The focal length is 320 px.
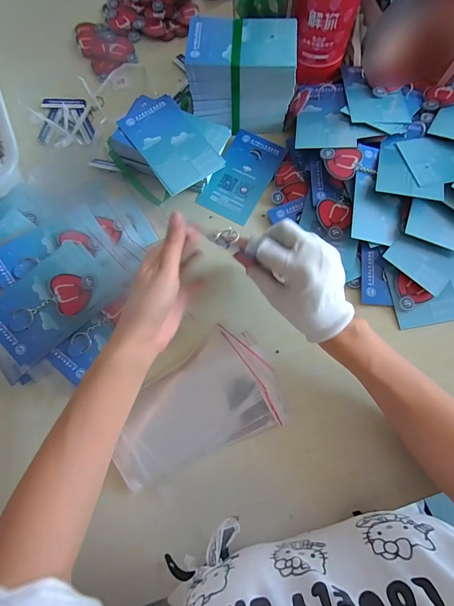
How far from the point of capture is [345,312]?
31.2cm

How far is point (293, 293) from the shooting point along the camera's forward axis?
295 mm

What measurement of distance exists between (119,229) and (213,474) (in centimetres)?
32.5

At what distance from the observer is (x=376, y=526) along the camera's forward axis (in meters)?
0.255

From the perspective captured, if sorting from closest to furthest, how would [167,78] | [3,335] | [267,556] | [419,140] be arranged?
[267,556]
[3,335]
[419,140]
[167,78]

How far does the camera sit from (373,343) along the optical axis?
0.315 meters

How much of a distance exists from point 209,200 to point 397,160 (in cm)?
25.5

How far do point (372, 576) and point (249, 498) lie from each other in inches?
6.36

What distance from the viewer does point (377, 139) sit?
43.4 cm

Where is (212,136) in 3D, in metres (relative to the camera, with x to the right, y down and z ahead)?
(-0.019, -0.217, 0.414)

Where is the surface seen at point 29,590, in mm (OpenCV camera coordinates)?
(-144, 210, 232)

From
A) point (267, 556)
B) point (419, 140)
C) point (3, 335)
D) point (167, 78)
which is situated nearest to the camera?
point (267, 556)

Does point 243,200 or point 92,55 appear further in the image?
point 92,55

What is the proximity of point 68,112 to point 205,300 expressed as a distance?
380 mm

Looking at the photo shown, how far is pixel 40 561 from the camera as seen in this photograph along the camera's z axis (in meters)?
0.247

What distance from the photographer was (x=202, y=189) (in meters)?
0.458

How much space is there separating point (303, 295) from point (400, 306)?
7.21 inches

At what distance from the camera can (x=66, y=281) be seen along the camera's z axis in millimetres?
375

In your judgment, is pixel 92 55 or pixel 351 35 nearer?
pixel 351 35

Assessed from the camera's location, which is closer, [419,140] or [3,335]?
[3,335]

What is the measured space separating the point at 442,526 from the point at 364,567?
7.3cm

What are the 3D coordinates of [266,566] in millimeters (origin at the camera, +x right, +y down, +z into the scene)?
(30, 202, 244)

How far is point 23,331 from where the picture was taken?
0.364 m
